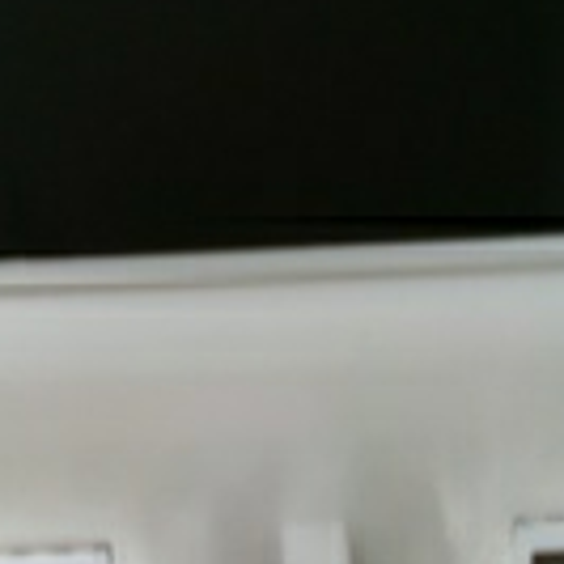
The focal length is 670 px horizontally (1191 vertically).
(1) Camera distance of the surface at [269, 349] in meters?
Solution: 0.110 metres
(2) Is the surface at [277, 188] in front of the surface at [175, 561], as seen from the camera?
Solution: no
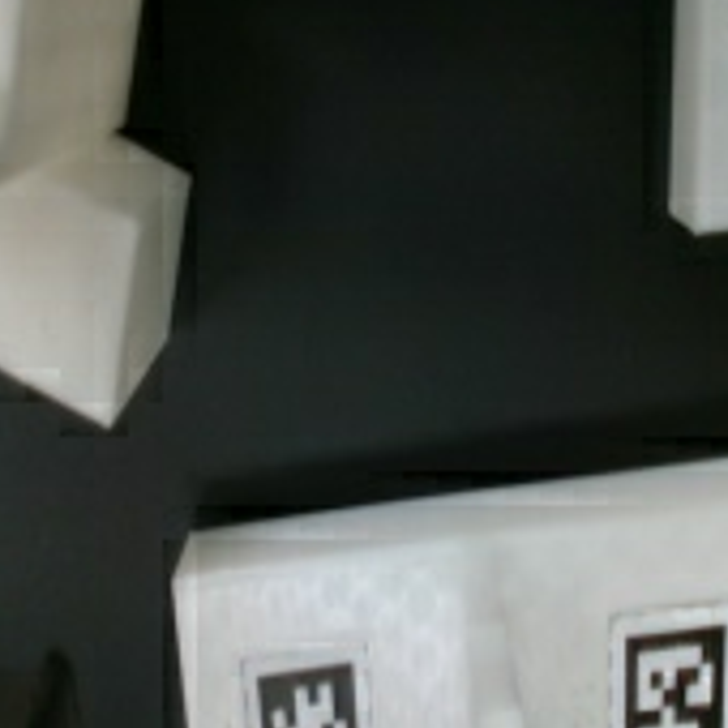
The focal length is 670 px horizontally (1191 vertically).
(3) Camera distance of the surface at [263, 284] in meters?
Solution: 0.139 metres
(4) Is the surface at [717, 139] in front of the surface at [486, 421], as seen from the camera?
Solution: yes
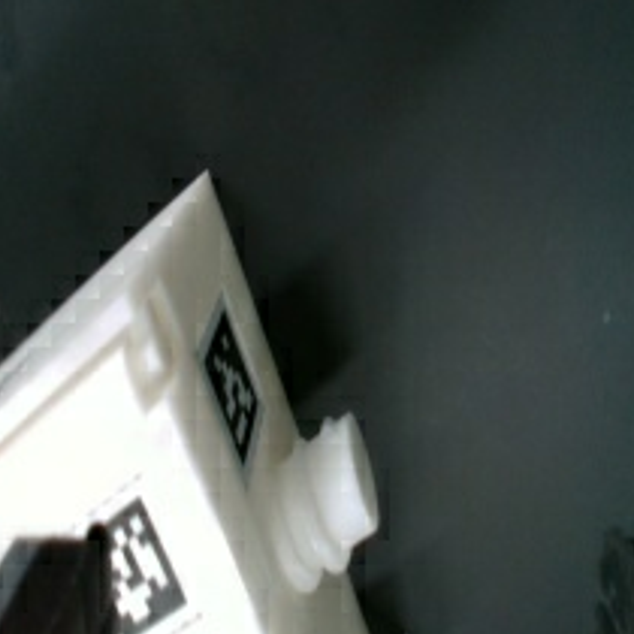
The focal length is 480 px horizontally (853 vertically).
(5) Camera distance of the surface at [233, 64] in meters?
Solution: 0.145 metres
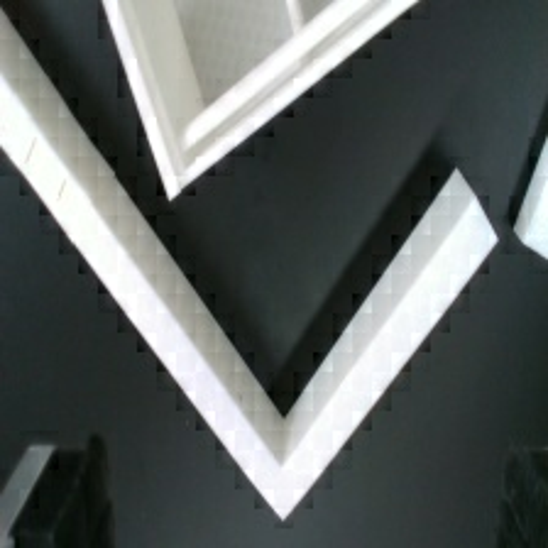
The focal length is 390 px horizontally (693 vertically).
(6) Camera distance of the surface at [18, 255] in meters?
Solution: 0.267 metres
